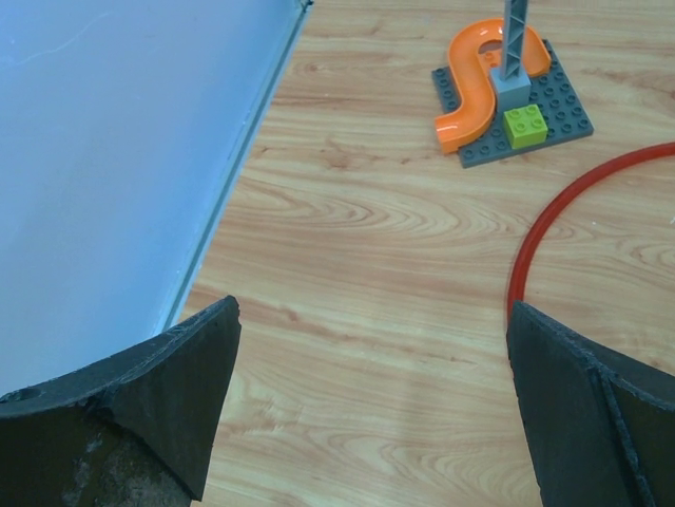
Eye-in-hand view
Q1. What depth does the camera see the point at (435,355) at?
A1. approximately 373 mm

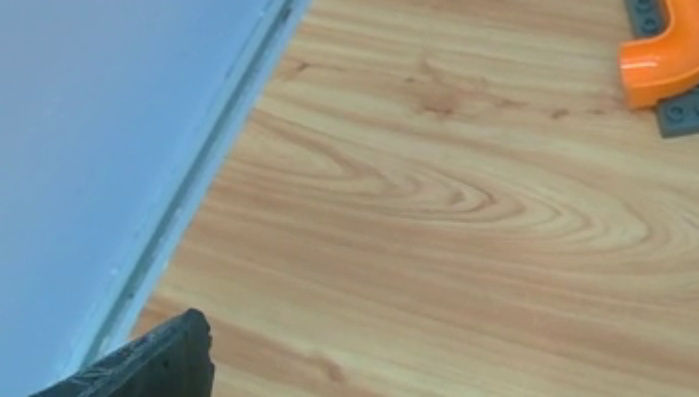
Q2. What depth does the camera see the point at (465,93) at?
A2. approximately 503 mm

